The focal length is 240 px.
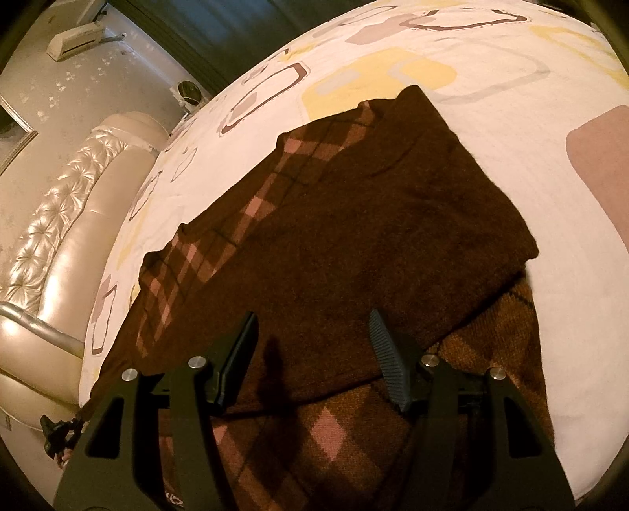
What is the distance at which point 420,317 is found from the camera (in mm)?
97

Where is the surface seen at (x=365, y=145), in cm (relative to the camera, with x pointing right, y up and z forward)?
(3.9, 8.2, 16.5)

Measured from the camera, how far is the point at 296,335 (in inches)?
5.05

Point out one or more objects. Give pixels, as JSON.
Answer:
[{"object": "patterned bed", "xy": [511, 63]}]

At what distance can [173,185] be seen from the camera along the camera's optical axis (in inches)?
20.64

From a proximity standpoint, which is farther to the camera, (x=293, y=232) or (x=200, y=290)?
(x=200, y=290)

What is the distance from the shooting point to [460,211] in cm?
10.2

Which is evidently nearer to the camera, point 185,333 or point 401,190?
point 401,190

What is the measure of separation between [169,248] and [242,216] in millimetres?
162

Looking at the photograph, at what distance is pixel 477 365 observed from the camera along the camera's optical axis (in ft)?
0.24

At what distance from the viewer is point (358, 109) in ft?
0.64

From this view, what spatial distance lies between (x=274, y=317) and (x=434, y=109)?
182 millimetres

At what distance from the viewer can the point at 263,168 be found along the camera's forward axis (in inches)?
9.48

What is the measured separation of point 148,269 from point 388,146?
33.5 cm

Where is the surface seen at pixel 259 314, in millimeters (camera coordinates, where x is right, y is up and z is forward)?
(-34, -38, 149)

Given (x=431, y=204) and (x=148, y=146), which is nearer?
(x=431, y=204)

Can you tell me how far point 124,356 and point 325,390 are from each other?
35.6 cm

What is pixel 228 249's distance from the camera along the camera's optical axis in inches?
8.26
